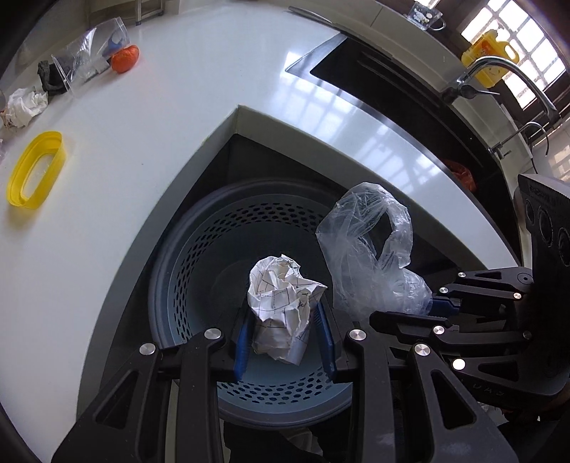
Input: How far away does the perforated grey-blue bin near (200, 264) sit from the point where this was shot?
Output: 272 millimetres
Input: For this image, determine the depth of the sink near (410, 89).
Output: 409 millimetres
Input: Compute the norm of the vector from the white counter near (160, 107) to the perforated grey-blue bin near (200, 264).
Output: 197 millimetres
